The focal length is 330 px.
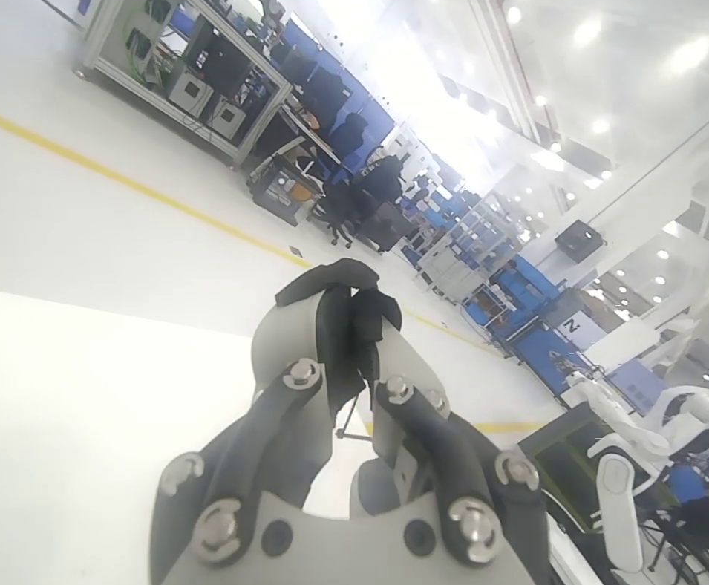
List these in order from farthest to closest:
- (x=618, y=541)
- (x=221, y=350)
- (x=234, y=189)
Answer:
(x=234, y=189), (x=618, y=541), (x=221, y=350)

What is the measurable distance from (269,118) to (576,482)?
3987 mm

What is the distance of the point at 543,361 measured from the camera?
272.27 inches

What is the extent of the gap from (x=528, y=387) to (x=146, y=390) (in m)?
6.673

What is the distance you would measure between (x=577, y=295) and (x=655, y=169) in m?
2.816

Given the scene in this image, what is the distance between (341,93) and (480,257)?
4218mm

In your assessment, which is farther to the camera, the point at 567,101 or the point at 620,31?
the point at 567,101

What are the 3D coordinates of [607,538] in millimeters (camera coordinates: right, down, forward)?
(1186, 1156, 1507)

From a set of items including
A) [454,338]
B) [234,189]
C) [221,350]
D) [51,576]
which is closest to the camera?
[51,576]

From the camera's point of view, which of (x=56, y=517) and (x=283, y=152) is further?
(x=283, y=152)

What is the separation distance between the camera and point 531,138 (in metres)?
8.416

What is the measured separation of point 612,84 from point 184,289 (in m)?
9.526

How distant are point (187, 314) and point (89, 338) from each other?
1.183 m

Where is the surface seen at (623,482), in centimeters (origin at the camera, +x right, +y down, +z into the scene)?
(127.5, 90.1, 153.1)

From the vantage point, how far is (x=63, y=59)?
2.362 meters

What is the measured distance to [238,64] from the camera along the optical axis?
308.0 cm

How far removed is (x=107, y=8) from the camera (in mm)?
2192

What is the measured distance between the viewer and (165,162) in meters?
2.328

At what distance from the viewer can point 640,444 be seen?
4.613 feet

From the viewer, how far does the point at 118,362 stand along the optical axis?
36.7 centimetres

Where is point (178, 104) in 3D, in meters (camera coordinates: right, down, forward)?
(-1.368, -1.456, 2.635)

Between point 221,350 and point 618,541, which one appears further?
point 618,541

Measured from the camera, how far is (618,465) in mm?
1564
